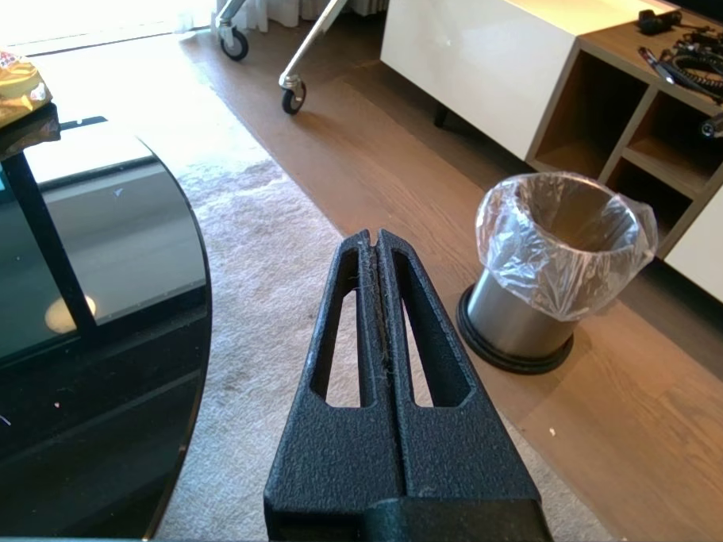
- In the actual world, the spot at (685, 461) is how far from the spot at (198, 186)? Use m.
- 1.118 meters
- In the actual world, the spot at (249, 252) is how far from the spot at (147, 455)? Use m.
- 0.787 meters
- In the actual world, the spot at (425, 60) is how far from the spot at (670, 121)? Use m.
- 0.642 meters
- Going by depth from the camera, is the spot at (147, 455) the nearer one relative to the spot at (139, 256)? True or false?
- true
